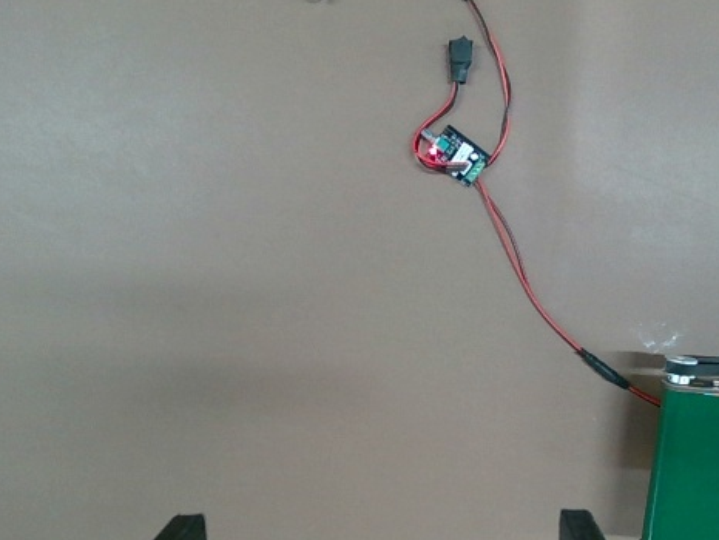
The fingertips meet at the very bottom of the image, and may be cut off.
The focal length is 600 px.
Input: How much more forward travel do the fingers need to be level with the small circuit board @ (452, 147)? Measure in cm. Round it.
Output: 39 cm
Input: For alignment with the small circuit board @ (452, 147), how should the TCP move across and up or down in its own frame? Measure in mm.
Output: Right by 35 mm, up by 166 mm
